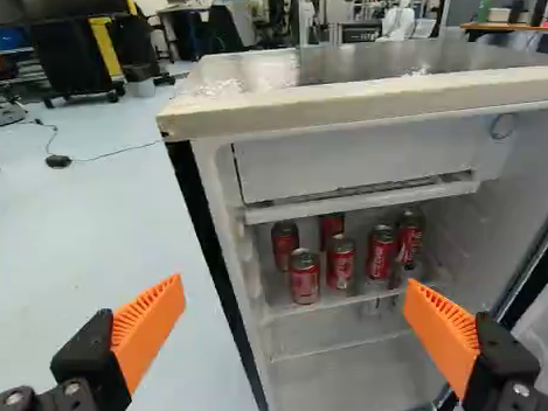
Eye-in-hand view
The distance from the camera to the fridge near [310, 104] is 22.6 centimeters.
The distance between the lens and the spot at pixel [471, 401] is 10.3 centimeters.
From the look of it, the shelf near [321, 306] is 52.4 centimeters from the camera.
The depth of the spot at pixel [122, 62] minus the depth of the spot at pixel [505, 185] comes out to 351.2 centimeters.
Along the camera's viewing axis, the spot at pixel [228, 116] is 22.7 centimeters out.
The difference in camera distance, the spot at pixel [275, 287] minus the spot at pixel [472, 206], is 12.0 centimeters.
